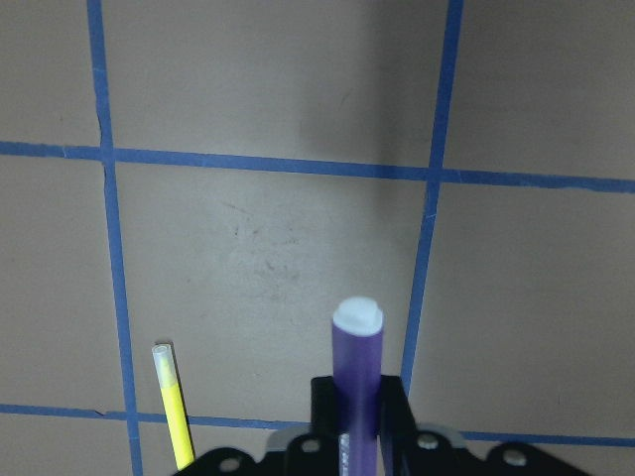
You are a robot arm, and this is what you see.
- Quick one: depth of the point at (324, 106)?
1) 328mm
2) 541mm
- 1)
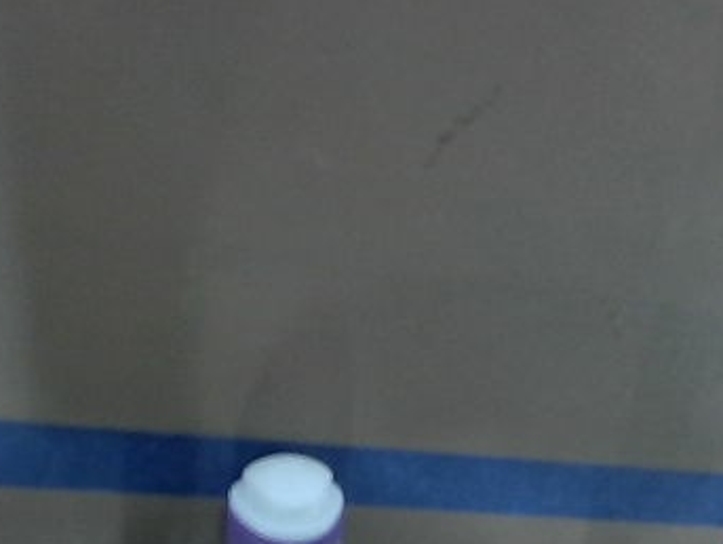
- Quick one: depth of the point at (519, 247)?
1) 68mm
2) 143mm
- 2)
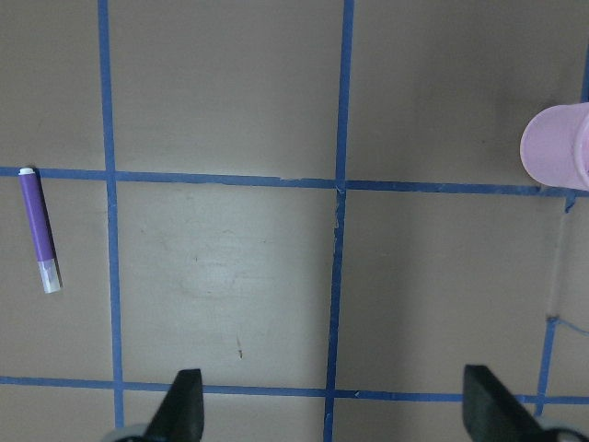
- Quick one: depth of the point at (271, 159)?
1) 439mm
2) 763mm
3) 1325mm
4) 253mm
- 1)
